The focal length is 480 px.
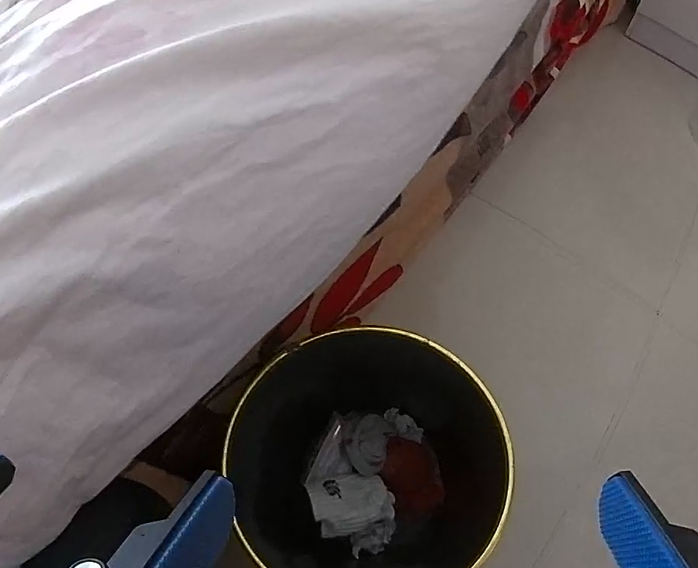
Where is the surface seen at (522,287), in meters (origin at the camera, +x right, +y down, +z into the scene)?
(0.266, 0.002, 0.698)

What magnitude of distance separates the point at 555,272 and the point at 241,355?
58.5 centimetres

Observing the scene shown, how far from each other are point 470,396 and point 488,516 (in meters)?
0.11

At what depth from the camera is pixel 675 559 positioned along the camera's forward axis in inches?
2.36

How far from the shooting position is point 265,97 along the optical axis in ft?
0.76

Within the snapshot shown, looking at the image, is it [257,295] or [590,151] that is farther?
[590,151]

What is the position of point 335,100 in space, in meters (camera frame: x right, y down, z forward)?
(-0.010, -0.100, 0.247)

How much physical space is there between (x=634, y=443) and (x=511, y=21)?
595mm

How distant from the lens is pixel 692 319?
0.66 m

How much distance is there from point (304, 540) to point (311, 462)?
97mm

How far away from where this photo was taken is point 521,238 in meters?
0.73

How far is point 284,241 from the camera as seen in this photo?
252 mm

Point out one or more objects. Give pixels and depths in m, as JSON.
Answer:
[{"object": "pale tiled floor", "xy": [583, 345], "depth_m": 0.651}, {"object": "floral quilt", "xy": [134, 97], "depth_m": 0.209}]

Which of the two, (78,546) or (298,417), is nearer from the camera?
(78,546)

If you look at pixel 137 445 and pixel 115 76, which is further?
pixel 137 445

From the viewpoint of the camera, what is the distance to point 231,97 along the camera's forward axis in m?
0.23

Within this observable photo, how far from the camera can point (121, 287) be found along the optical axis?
0.20 m

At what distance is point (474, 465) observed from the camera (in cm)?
45.8
